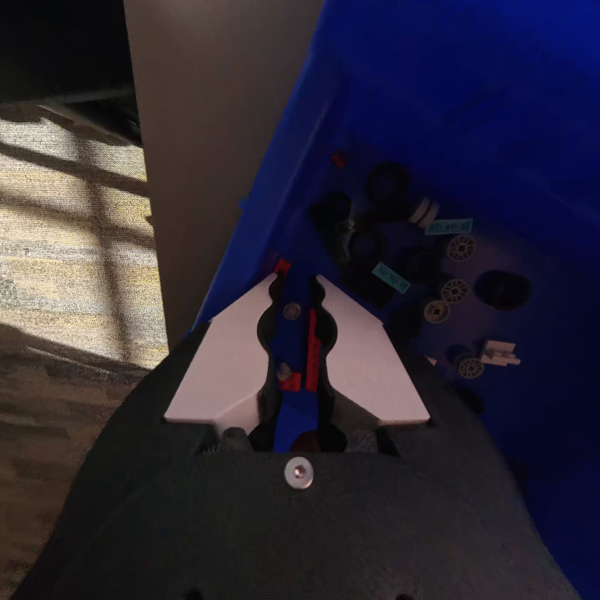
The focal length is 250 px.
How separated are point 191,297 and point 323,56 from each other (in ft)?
0.493

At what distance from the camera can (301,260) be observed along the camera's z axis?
0.520 ft

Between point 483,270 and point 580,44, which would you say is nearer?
point 580,44

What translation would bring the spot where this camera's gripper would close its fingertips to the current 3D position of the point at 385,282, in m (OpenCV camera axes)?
(0.054, 0.004, 0.002)

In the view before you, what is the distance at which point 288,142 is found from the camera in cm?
9.5

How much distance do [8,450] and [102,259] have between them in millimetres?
1478

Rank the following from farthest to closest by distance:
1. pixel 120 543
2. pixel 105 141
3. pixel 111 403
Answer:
pixel 111 403 → pixel 105 141 → pixel 120 543

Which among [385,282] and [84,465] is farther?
[385,282]

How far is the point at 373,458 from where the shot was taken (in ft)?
0.174

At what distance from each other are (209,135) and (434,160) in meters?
0.120

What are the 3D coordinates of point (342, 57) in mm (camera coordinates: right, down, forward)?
(14, -78, 81)

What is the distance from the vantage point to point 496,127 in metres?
0.076

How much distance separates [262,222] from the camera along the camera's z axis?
10.6 cm

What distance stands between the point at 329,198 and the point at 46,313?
1638 millimetres

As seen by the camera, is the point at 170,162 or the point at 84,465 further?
the point at 170,162

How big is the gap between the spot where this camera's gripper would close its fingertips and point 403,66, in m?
0.101

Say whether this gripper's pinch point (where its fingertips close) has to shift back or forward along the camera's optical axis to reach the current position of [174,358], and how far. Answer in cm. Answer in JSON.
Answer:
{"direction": "back", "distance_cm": 7.3}

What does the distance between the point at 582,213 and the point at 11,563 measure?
3660 mm

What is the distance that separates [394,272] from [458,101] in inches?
3.42

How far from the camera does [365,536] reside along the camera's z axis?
0.043 metres

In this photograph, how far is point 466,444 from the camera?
0.060m

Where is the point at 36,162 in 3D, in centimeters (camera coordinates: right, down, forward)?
(-103.5, -53.9, 98.7)

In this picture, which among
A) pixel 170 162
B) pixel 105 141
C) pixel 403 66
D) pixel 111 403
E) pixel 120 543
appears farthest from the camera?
pixel 111 403

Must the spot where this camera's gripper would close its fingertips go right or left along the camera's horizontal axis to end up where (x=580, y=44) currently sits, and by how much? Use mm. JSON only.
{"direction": "right", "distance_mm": 55}

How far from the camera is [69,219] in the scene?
105.2cm

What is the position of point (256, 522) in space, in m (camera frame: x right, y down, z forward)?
(-0.008, 0.039, 0.044)

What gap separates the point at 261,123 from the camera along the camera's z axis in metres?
0.139
